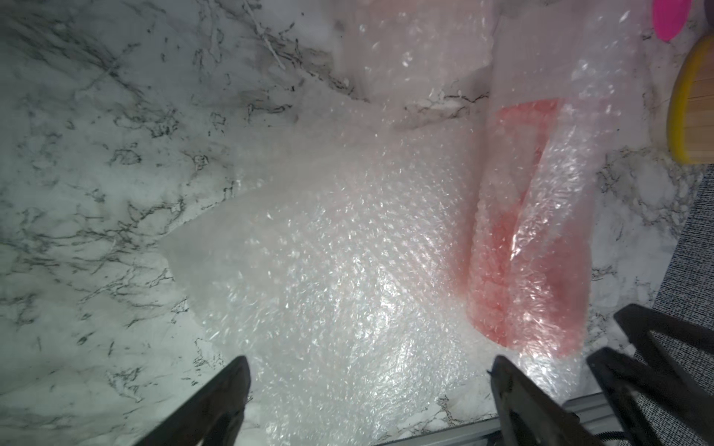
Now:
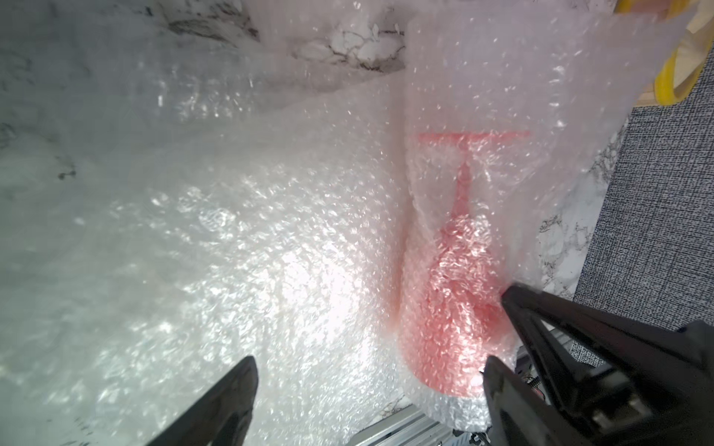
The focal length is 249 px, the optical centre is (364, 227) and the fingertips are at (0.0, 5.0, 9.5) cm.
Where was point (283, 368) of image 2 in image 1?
[338, 352]
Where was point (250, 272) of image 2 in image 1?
[330, 267]
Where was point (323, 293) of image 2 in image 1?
[376, 293]
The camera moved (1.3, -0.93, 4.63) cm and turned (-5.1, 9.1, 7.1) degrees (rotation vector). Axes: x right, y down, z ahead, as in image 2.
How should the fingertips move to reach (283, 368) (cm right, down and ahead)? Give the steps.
Match in image 1: (338, 352)
Lens distortion: small
Without the rotation = (338, 352) rotated by (5.1, -9.1, -7.1) degrees = (313, 333)
Shift in y = 333 − 368 = -35 px
Pixels from centre = 333 − 227 = 106 px
Depth = (focal length × move down − pixels from centre × move ahead) ÷ shift = (249 × (-0.93) − 106 × 4.63) ÷ (-35) = (-231.57 − 490.78) ÷ (-35) = -722.35 ÷ (-35) = 20.6 cm
Right of the camera ≈ -6.7 cm
Down from the camera ≈ 10.9 cm
From the fingertips = (right, down, depth) − fingertips = (-6.7, 10.9, 20.6) − (0.0, 5.0, 9.5) = (-6.7, 5.9, 11.1) cm
Is that point where the fingertips would close? no
